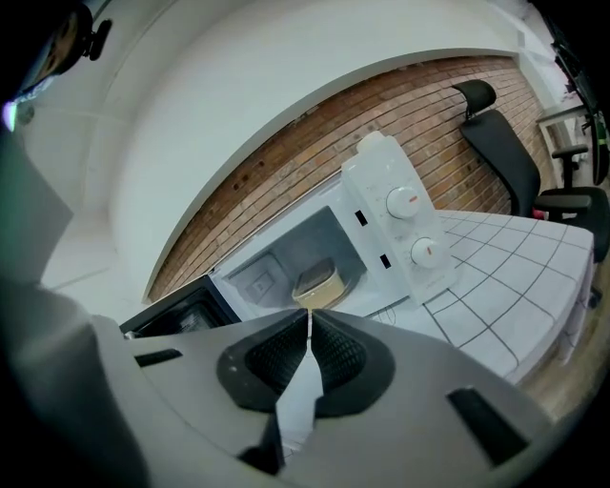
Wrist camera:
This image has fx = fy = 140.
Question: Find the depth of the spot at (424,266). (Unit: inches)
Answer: 6.1

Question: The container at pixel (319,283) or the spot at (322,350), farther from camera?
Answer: container at pixel (319,283)

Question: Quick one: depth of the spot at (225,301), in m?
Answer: 0.284

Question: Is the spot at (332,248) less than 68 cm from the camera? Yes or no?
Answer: Yes

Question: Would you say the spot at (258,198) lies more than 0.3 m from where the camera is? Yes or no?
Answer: Yes

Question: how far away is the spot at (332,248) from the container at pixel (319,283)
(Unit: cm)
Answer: 22.2

